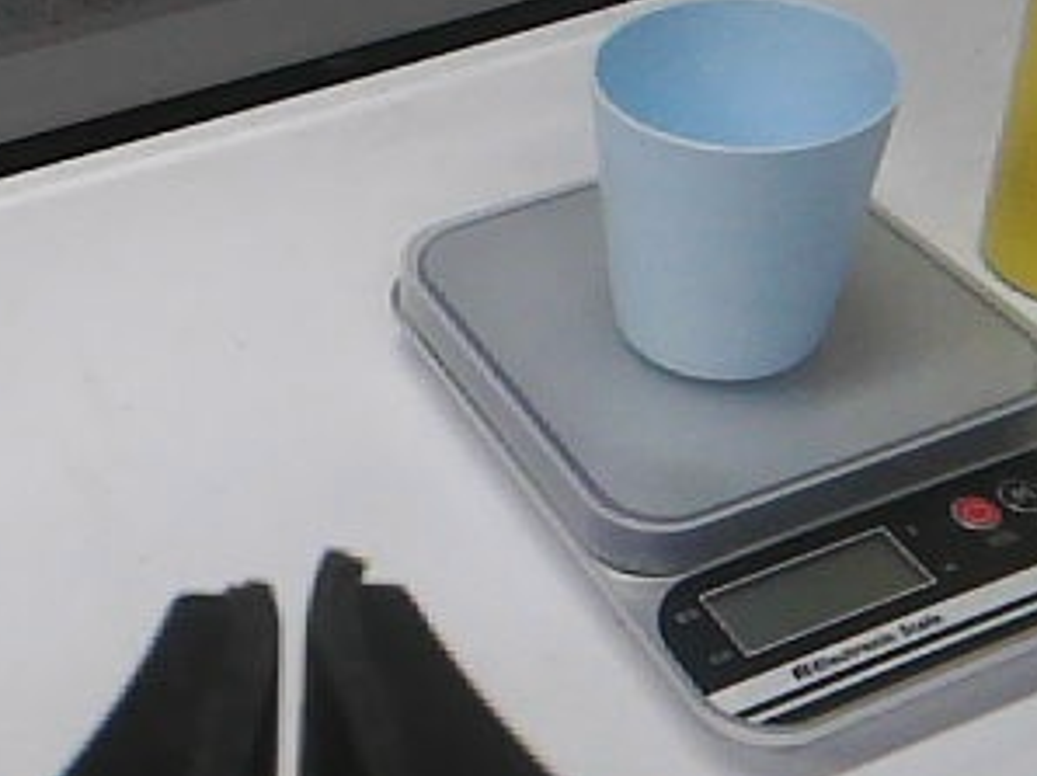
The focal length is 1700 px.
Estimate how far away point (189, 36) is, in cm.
64.0
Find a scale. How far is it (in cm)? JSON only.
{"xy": [798, 457], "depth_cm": 43.7}
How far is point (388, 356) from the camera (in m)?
0.54
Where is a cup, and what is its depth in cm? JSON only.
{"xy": [742, 193], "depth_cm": 40.9}
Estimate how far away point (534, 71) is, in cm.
66.6
